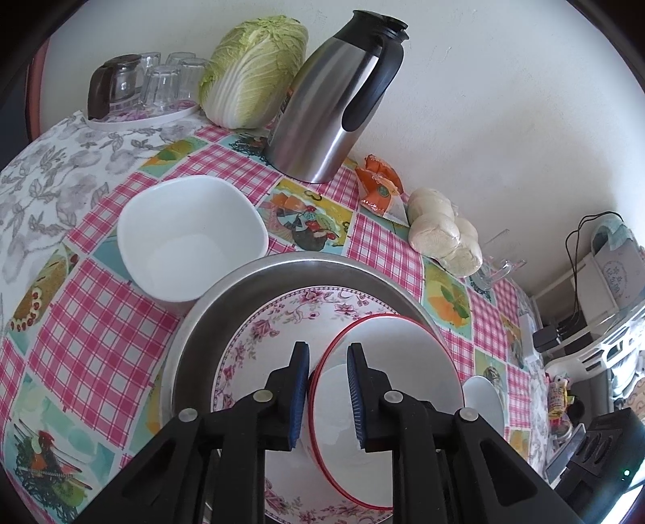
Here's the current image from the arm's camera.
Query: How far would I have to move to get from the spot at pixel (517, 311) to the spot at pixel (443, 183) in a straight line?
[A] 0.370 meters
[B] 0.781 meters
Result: A
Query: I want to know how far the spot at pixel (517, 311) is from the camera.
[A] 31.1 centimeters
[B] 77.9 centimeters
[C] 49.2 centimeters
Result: C
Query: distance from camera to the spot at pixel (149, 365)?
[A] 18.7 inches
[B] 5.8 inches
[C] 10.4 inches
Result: B
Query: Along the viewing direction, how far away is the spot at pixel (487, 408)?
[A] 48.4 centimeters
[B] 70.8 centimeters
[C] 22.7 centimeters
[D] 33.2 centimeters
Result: C
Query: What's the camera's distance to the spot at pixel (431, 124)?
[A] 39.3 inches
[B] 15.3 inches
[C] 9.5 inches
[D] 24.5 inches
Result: B
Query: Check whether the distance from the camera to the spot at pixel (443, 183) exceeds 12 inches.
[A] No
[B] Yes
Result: B
